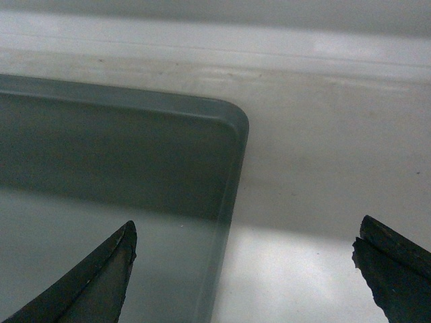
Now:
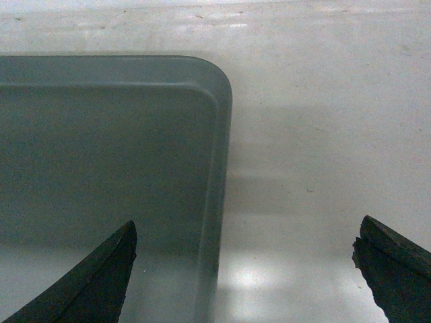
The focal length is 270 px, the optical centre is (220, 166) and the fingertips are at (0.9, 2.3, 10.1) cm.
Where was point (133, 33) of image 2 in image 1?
[182, 80]
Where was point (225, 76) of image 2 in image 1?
[245, 116]
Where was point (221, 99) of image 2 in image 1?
[240, 130]
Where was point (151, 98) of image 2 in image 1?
[191, 124]
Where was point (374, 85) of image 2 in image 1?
[345, 135]
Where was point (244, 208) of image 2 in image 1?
[250, 200]
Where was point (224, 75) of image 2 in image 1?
[245, 115]
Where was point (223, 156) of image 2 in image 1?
[238, 165]
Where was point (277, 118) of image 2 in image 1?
[277, 148]
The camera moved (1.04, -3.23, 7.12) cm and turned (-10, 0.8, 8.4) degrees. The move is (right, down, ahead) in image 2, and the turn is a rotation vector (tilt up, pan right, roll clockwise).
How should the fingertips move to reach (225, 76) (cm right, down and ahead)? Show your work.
Match in image 1: (245, 116)
Lens distortion: small, but there's too little parallax to triangulate reliably
Depth by eye: about 15.2 cm
Right of the camera = (x - centre x) * depth / focal length = (225 - 220) * 15.2 / 270 = 0.3 cm
Down from the camera = (y - centre y) * depth / focal length = (76 - 166) * 15.2 / 270 = -5.1 cm
From the fingertips = (right, down, depth) - fingertips = (0.3, -5.1, 15.2) - (0.9, 2.3, 10.1) = (-0.6, -7.4, 5.1) cm
If I closed now, would that point be between the fingertips? no
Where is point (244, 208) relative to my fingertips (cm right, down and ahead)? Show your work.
Match in image 1: (250, 200)
Lens distortion: small
Corrected for the turn = (250, 200) rotated by (10, -0.8, -8.4) degrees = (247, 148)
Shift in y = 148 - 208 = -60 px
Pixels from centre = 148 - 166 = -18 px
Depth = (focal length * move down - pixels from centre * move ahead) / shift = (270 * (-3.23) - (-18) * 7.12) / (-60) = (-872.1 - (-128.16)) / (-60) = -743.94 / (-60) = 12.4 cm
Right of the camera = (x - centre x) * depth / focal length = (244 - 220) * 12.4 / 270 = 1.1 cm
Down from the camera = (y - centre y) * depth / focal length = (208 - 166) * 12.4 / 270 = 1.9 cm
From the fingertips = (right, down, depth) - fingertips = (1.1, 1.9, 12.4) - (0.9, 2.3, 10.1) = (0.2, -0.4, 2.3) cm
If I closed now, would that point be between the fingertips? no
